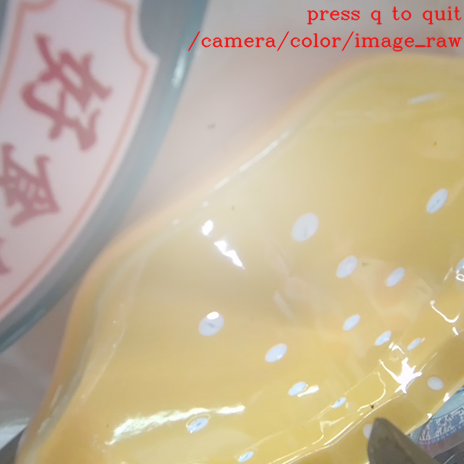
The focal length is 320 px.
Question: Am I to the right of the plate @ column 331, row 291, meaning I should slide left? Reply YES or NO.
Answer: NO

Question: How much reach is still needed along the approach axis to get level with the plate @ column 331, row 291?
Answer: Roughly 3 centimeters ahead of the tips.

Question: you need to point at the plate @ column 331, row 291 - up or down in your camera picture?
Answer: Up, toward the plate @ column 331, row 291.

